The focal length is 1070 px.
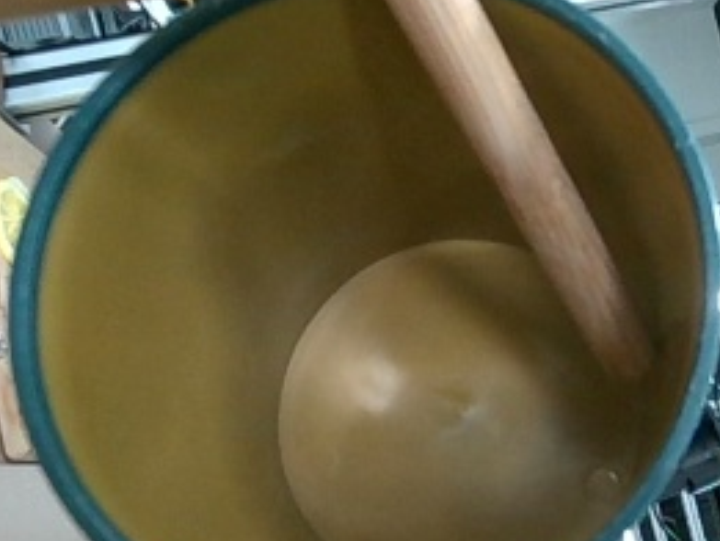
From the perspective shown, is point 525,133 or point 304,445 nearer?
point 525,133

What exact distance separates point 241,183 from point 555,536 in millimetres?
69

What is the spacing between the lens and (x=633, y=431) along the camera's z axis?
15.6 centimetres

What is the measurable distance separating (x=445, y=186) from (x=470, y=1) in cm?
4.4

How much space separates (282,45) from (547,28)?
3.5cm

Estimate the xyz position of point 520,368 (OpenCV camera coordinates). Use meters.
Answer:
(0.026, 0.016, 0.170)

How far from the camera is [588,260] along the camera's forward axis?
0.136 meters

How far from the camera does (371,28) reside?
5.54 inches

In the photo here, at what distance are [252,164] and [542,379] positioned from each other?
0.181 feet

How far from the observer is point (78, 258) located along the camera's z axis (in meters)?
0.141

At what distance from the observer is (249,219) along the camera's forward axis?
0.161 meters

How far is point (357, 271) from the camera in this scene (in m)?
0.179

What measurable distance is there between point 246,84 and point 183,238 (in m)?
0.023

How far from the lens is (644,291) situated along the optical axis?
147 mm

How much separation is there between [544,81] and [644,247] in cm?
2.6

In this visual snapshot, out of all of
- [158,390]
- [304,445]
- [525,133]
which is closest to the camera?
[525,133]

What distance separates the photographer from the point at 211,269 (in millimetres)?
159

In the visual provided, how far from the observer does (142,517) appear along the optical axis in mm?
132

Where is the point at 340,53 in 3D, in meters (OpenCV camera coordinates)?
(-0.002, -0.028, 0.144)

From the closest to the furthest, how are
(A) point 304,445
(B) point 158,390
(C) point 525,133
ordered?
(C) point 525,133 < (B) point 158,390 < (A) point 304,445

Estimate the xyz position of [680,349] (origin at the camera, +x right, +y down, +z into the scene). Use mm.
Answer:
(41, 10, 134)

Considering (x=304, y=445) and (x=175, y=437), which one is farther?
(x=304, y=445)

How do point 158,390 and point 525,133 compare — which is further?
point 158,390
